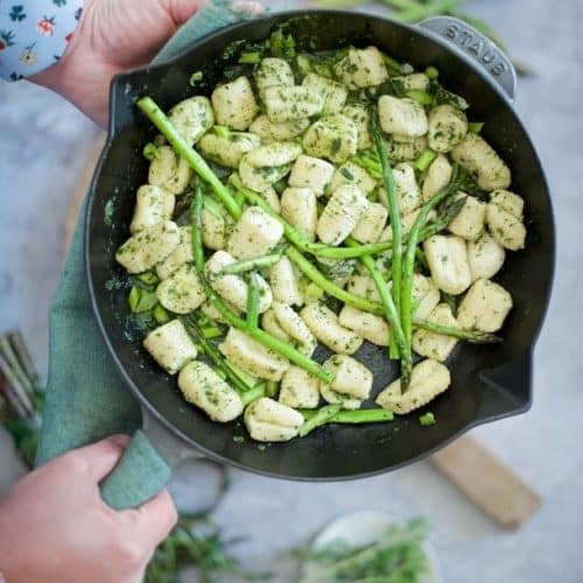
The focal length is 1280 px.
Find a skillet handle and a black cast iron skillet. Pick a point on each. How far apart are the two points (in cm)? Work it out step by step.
Skillet handle: pixel (475, 49), depth ≈ 69.4 cm
Black cast iron skillet: pixel (468, 365), depth ≈ 73.1 cm
Gap in the image plane ≈ 17.4 cm
Depth gap = 73.1 − 69.4 = 3.7 cm
Straight-line distance = √(gap in the image plane² + depth gap²) = √(17.4² + 3.7²) = 17.8 cm
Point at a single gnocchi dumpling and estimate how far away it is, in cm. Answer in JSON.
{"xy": [418, 388], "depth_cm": 71.3}
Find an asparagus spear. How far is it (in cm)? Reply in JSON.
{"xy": [395, 233], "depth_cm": 70.0}
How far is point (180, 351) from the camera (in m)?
0.699
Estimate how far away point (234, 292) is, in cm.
69.1
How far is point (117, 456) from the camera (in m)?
0.694
